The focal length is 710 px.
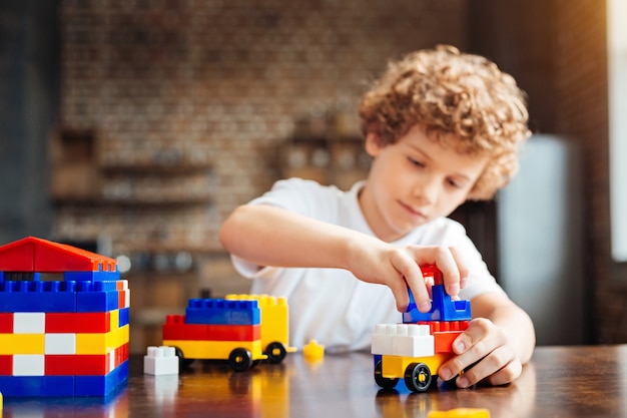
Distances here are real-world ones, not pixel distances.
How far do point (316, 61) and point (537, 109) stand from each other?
217 centimetres

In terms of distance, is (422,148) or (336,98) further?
(336,98)

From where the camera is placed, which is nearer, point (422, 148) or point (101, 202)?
point (422, 148)

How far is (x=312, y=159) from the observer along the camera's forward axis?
5723 millimetres

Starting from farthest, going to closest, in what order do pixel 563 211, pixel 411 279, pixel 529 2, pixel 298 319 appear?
pixel 529 2 → pixel 563 211 → pixel 298 319 → pixel 411 279

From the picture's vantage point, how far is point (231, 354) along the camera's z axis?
3.14 feet

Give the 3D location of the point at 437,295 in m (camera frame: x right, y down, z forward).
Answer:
(0.14, 0.10, 0.83)

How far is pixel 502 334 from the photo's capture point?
0.88 m

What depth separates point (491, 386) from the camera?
0.83 metres

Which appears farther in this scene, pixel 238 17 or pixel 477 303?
pixel 238 17

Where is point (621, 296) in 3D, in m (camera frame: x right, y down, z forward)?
(1.52, 0.43, 3.52)

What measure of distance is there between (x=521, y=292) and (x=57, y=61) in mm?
4164

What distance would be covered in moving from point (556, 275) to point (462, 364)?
10.1 ft

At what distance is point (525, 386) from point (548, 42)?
3.97 metres

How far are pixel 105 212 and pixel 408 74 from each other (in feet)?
15.2

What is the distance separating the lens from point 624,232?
350 centimetres

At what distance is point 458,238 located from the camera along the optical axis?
63.6 inches

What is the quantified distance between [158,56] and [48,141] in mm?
1128

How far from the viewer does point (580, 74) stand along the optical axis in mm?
4020

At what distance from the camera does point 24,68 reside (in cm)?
486

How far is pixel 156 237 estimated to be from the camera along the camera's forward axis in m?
5.77

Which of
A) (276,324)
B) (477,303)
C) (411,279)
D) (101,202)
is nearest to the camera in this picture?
(411,279)

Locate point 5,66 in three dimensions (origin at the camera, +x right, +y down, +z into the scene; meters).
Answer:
(-2.06, -0.95, 4.78)
